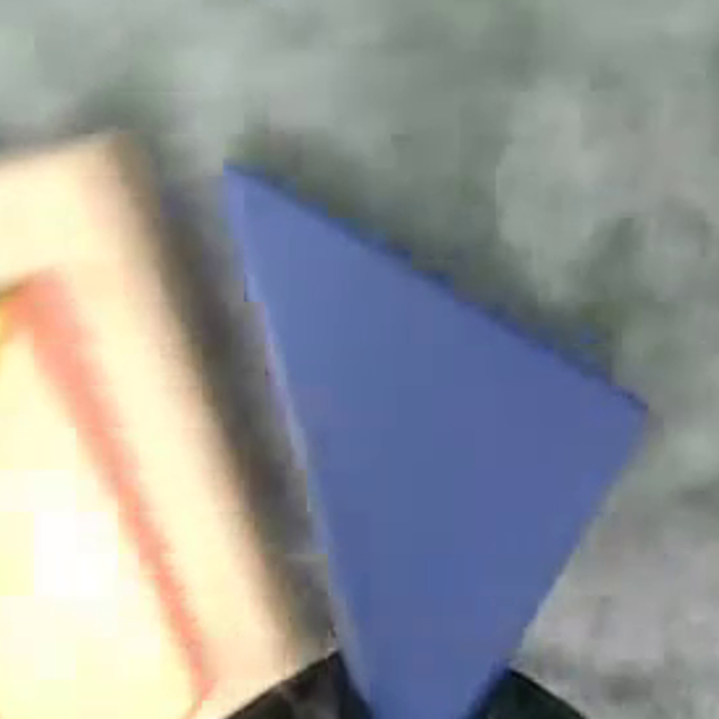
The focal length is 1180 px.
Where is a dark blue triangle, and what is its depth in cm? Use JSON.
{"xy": [426, 463], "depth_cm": 11.1}
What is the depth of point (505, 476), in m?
0.11
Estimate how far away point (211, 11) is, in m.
0.11
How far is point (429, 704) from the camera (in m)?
0.12
